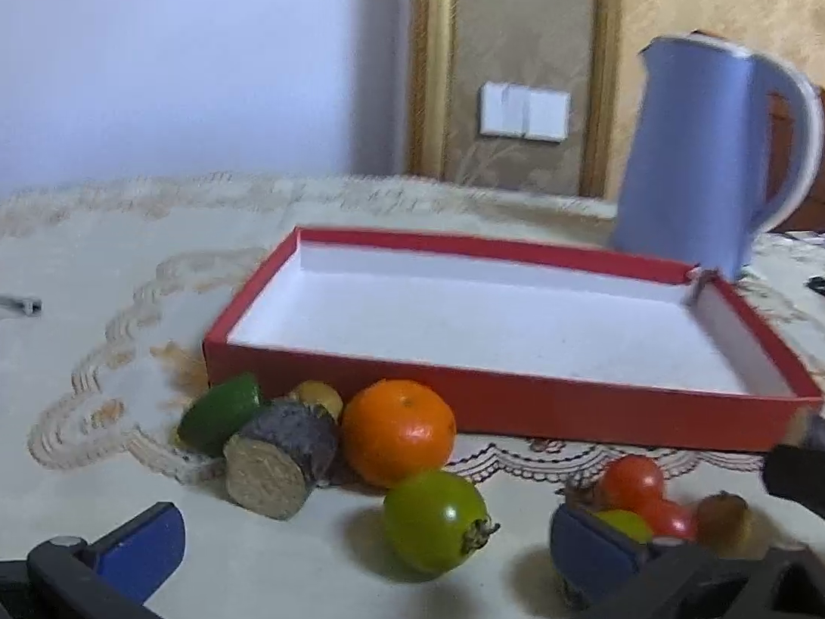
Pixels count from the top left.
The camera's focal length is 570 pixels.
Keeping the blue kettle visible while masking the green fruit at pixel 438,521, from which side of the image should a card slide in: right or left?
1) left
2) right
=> 1
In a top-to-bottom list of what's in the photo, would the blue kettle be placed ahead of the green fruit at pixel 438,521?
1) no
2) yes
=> 2
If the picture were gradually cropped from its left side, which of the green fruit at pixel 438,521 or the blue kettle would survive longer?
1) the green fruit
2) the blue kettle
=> 2
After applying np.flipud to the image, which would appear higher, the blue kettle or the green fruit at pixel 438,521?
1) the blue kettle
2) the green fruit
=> 2
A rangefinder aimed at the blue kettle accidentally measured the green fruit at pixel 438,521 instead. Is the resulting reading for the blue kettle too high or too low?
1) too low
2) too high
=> 1
